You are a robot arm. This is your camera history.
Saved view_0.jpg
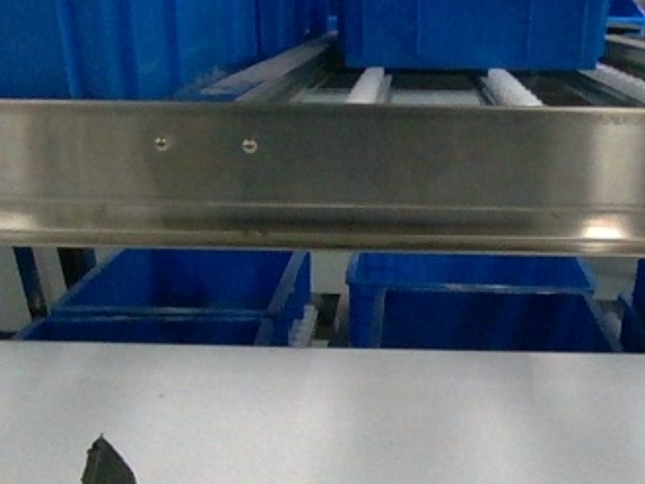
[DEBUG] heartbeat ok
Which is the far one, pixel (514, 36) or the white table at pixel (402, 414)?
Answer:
pixel (514, 36)
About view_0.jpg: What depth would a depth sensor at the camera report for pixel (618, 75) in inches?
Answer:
roughly 35.3 inches
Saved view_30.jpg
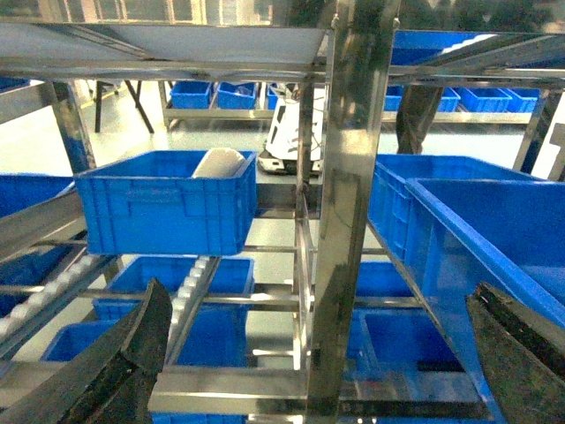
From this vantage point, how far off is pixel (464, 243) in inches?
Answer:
roughly 16.0 inches
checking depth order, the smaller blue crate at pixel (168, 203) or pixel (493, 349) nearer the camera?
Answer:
pixel (493, 349)
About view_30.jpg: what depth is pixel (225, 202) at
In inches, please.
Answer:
roughly 26.7 inches
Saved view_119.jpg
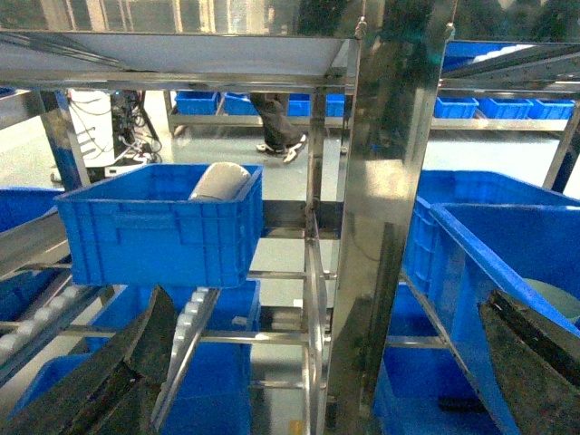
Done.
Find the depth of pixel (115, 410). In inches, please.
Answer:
roughly 2.8 inches
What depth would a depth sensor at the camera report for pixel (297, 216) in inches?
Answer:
roughly 39.6 inches
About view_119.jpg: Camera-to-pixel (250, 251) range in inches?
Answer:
roughly 29.3 inches
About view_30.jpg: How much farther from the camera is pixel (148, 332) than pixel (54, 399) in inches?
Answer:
roughly 0.8 inches
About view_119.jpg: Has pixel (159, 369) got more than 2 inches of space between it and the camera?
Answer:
yes
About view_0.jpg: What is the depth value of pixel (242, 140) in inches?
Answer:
roughly 20.5 inches
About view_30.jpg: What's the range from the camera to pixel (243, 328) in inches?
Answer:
roughly 38.0 inches
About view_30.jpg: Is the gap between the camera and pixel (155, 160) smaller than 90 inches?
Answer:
yes
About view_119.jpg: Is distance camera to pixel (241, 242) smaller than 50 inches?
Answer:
yes
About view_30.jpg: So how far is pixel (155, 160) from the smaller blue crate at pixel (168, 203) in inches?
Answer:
roughly 15.8 inches
